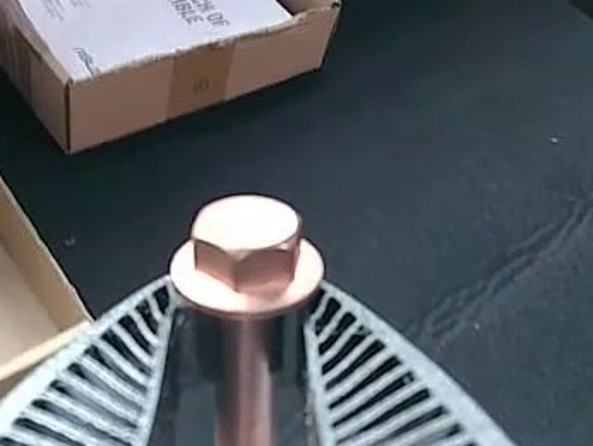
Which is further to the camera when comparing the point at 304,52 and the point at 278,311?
the point at 304,52

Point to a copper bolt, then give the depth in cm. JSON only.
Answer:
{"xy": [245, 256], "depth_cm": 11.2}

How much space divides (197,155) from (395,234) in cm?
11.9

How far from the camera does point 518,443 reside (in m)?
0.37

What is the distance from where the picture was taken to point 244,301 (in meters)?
0.11

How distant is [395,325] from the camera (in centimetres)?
39.5

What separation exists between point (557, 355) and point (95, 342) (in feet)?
1.15

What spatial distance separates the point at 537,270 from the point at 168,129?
0.739ft

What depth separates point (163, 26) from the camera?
17.73 inches

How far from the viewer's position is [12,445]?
0.290ft

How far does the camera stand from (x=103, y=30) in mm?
434

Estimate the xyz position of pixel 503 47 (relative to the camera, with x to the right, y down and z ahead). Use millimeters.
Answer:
(161, -137, 598)

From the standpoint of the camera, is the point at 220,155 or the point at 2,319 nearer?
the point at 2,319

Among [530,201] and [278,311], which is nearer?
[278,311]

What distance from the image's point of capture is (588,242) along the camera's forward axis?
47.3 cm

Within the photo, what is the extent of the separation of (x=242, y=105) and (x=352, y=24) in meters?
0.14

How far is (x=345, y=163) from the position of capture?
1.523 feet

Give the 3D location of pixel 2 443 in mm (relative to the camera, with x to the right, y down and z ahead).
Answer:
(-32, 24, 88)
